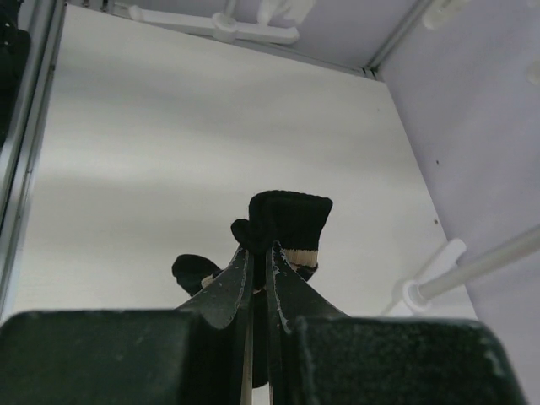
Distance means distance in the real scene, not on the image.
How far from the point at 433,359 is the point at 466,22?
0.819m

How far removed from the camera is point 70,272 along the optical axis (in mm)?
379

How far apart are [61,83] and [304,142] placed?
404mm

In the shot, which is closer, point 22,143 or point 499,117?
point 22,143

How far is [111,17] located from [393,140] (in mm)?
609

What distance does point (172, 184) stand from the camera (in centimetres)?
48.1

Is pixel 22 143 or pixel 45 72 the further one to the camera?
pixel 45 72

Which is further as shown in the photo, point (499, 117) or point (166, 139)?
point (499, 117)

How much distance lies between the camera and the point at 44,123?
44.6 cm

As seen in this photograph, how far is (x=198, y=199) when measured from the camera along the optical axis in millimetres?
486

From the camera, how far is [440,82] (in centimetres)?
70.0

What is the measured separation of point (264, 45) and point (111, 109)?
0.396 metres

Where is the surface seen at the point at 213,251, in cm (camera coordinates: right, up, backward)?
(-7.9, -6.4, -45.8)

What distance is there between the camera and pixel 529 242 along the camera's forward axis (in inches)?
14.43

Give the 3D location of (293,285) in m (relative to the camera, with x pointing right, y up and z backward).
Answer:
(0.007, -0.023, -0.093)

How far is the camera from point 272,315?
0.073 meters

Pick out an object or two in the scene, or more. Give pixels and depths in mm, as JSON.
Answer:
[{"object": "sock", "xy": [291, 215], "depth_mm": 142}]

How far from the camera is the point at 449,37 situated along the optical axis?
0.684 metres
